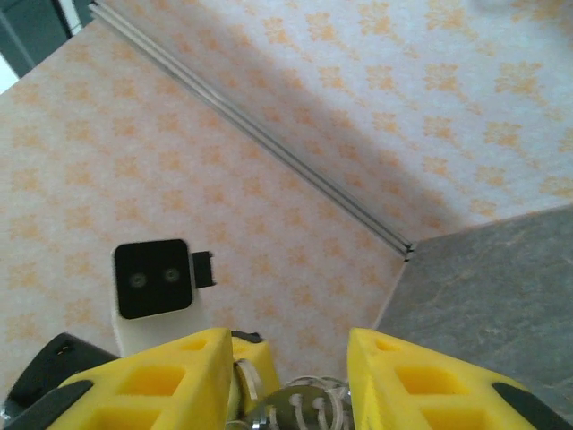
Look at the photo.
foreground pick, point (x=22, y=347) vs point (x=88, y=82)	Point (x=22, y=347)
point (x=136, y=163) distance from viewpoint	0.77 metres
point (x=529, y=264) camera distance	0.53 metres
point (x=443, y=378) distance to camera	0.07 metres
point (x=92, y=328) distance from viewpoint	0.68 metres
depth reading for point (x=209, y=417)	0.07 metres
